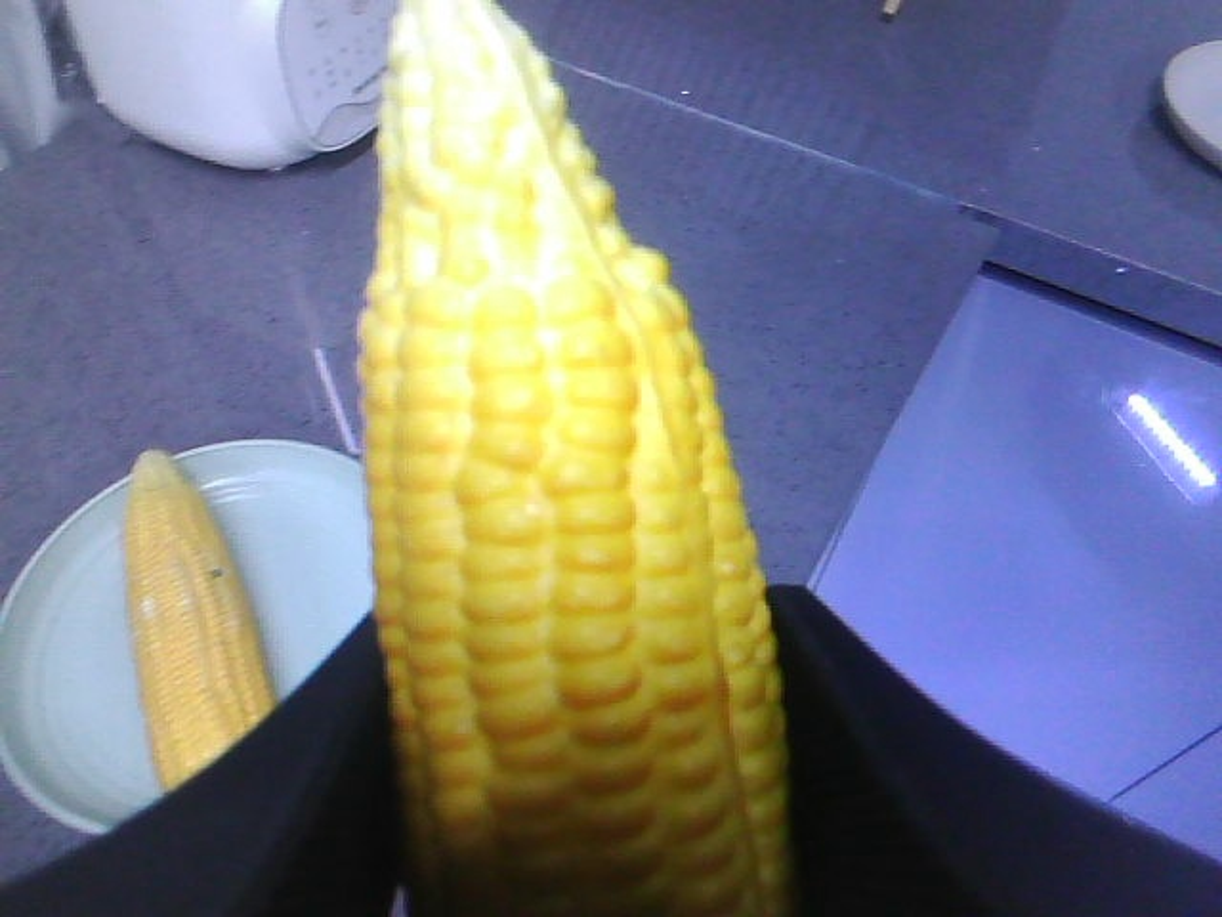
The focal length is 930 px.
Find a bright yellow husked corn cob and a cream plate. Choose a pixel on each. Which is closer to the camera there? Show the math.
Bright yellow husked corn cob: pixel (575, 625), depth ≈ 8.3 cm
Cream plate: pixel (287, 501), depth ≈ 48.8 cm
Compare the depths: 8.3 < 48.8
Answer: bright yellow husked corn cob
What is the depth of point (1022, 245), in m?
0.695
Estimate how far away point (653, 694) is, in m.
0.083
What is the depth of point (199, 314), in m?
0.591
